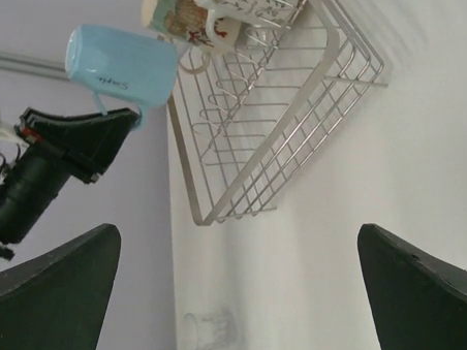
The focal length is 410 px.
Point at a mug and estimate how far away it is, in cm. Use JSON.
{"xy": [170, 12], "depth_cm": 60.0}
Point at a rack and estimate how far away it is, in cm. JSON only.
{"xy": [251, 118], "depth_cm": 64.6}
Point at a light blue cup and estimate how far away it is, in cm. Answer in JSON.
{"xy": [127, 66], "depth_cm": 44.9}
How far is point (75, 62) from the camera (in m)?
0.430
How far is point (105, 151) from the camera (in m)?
0.483
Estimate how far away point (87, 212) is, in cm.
89.3
